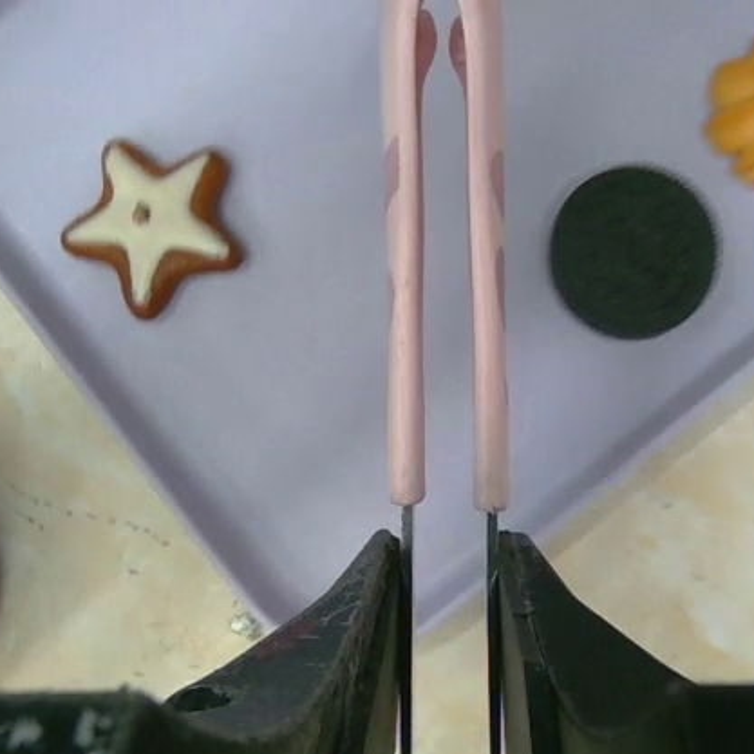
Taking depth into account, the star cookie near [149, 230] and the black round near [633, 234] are 131 mm apart.
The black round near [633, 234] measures 44 mm across.
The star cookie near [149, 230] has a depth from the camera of 210 mm.
